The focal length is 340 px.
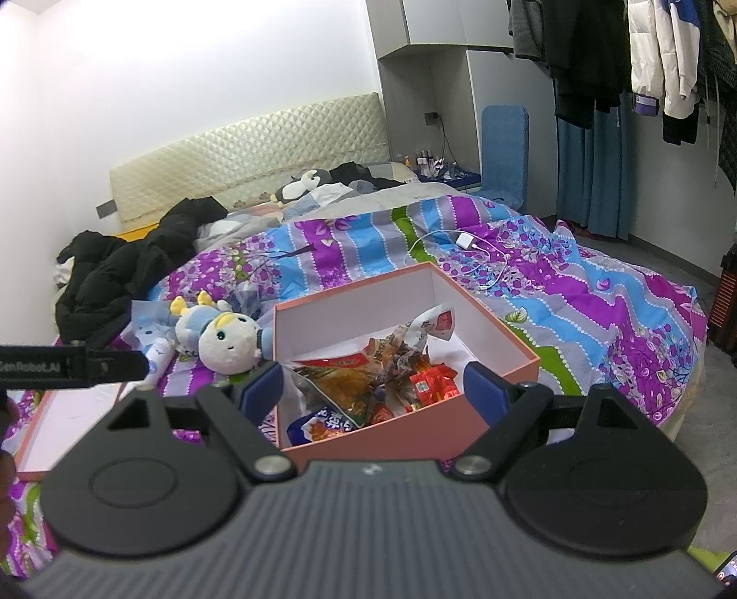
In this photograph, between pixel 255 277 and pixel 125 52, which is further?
pixel 125 52

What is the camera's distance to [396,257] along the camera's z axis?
93.9 centimetres

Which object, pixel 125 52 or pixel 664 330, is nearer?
pixel 664 330

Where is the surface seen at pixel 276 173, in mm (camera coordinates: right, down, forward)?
(-607, -695, 1984)

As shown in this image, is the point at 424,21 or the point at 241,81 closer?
the point at 424,21

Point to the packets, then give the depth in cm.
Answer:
(383, 373), 47.6 cm

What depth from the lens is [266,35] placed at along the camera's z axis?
1.670 meters

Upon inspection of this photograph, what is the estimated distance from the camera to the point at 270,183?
1.995m

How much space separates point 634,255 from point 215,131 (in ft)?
9.078

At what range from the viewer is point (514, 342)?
40.5cm

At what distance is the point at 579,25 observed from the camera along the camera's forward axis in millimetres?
845

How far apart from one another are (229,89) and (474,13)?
1568mm

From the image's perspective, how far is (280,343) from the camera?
555 millimetres

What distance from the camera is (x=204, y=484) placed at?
0.046m

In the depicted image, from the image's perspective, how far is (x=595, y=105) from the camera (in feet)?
3.797

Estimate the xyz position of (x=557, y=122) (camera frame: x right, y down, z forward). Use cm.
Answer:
(131.0, -116.9, 199.5)

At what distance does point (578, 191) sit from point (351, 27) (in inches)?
76.81

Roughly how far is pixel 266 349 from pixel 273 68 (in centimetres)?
194.2
